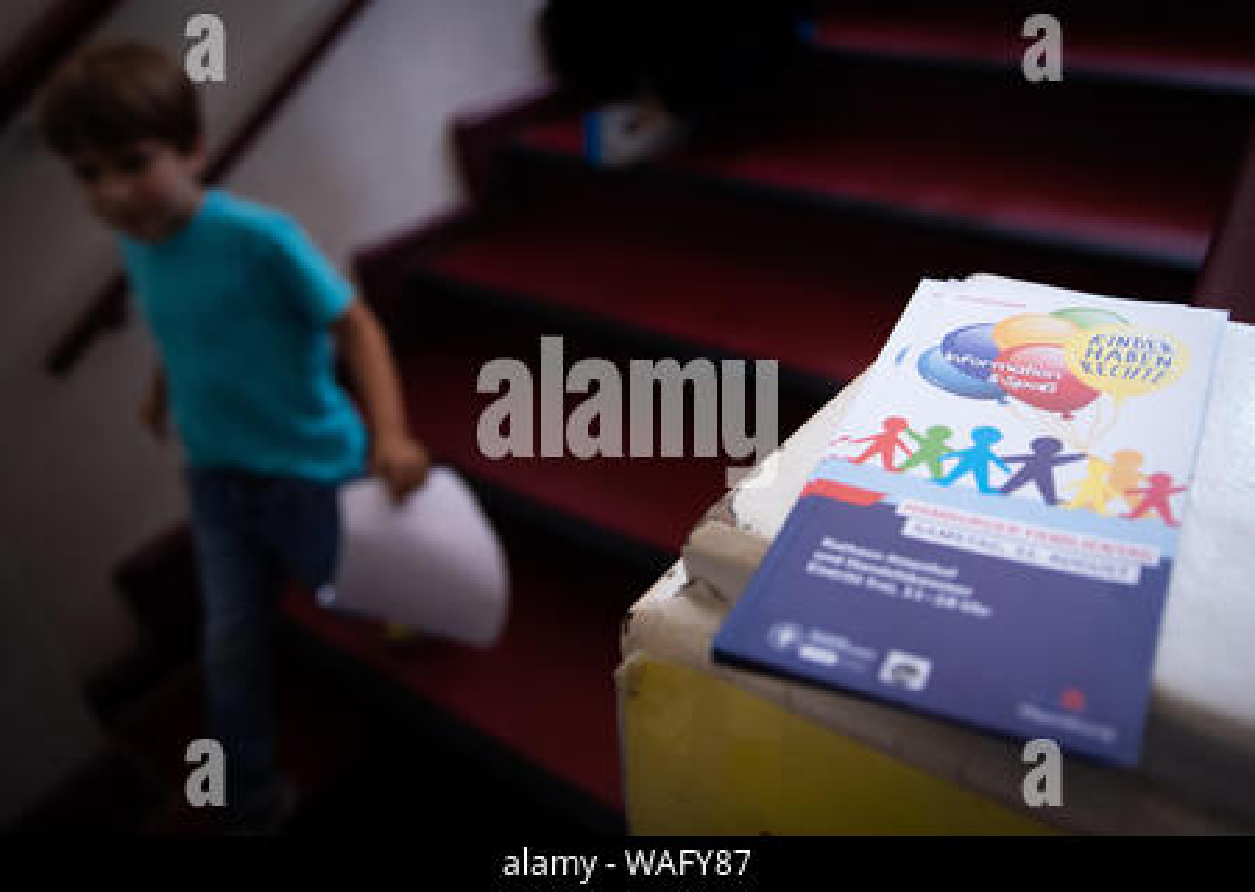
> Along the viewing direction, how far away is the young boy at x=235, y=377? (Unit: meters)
about 1.374 m
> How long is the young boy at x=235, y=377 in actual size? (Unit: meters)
about 0.940 m
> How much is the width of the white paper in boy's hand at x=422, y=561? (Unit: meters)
about 0.192 m
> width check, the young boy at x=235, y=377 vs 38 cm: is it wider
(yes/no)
no
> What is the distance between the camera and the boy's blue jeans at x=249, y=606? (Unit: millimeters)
about 1468 mm
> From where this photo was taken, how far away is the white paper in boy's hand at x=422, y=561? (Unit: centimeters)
about 137.2 cm
